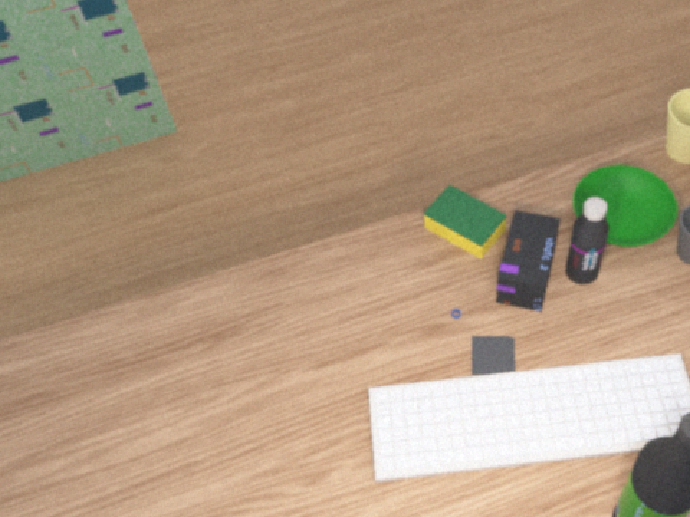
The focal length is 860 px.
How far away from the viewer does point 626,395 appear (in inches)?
44.37

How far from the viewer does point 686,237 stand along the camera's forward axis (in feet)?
3.936

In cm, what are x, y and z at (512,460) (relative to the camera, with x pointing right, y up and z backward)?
(21.6, -26.1, -109.9)

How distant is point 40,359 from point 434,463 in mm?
591

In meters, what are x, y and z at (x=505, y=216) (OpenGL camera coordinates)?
(0.243, 0.064, -1.291)

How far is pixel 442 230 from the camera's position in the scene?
4.301 feet

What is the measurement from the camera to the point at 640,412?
3.645ft

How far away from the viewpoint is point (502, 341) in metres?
1.211

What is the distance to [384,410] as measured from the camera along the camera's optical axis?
1.157 meters

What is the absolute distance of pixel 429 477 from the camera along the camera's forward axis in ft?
3.655

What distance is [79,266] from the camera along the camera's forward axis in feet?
7.234

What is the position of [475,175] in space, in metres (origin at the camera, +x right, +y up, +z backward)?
(0.341, 0.217, -2.235)

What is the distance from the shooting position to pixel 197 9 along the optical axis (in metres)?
2.732
